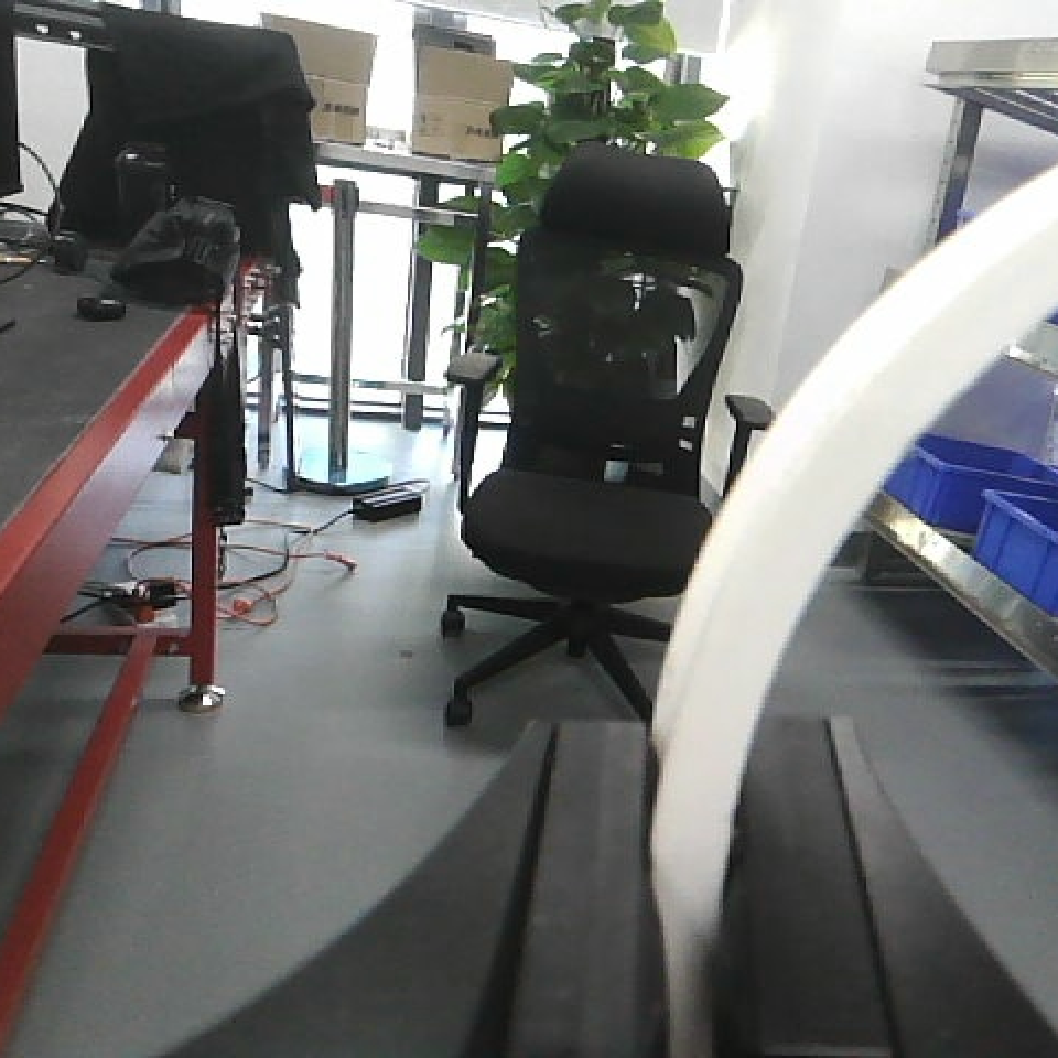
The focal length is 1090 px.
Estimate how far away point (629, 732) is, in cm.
9.7
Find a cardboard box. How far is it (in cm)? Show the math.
Pixel: (461, 87)
Edge pixels: (452, 157), (467, 53)
Size in the image = sqrt((467 - 452)**2 + (157 - 53)**2) = 105 px
True size ~ 26.4 cm
Distance = focal length * true size / size in the image = 1090 * 26.4 / 105 = 274.1 cm
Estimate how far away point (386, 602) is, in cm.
246.5
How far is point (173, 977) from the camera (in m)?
1.422
